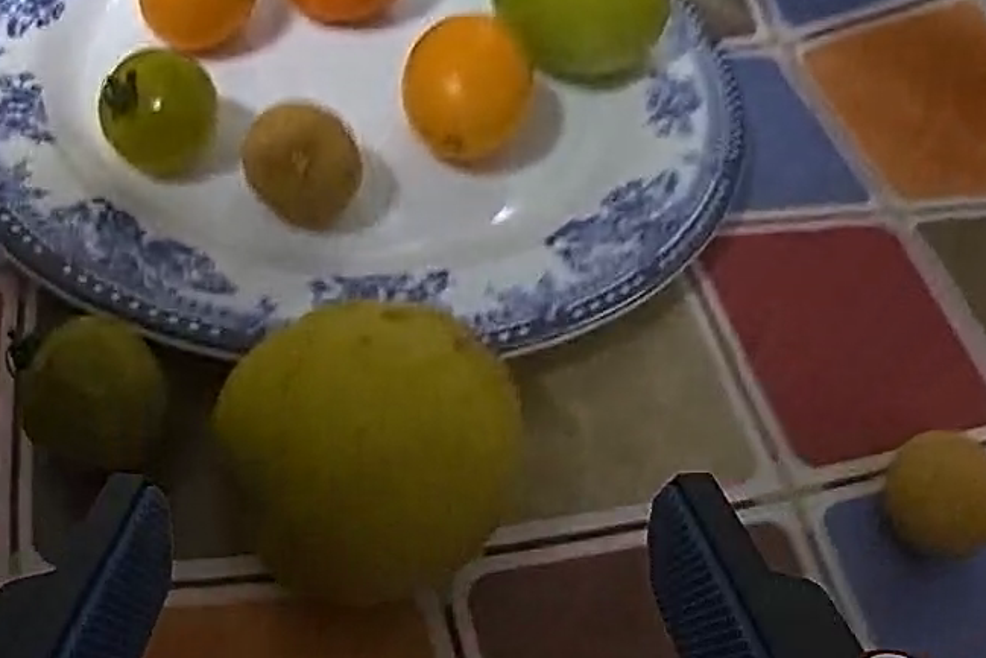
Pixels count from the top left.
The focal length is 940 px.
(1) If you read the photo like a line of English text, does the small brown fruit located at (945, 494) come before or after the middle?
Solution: after
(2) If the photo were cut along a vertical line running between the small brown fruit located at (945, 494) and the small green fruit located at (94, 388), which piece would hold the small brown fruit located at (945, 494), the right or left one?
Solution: right
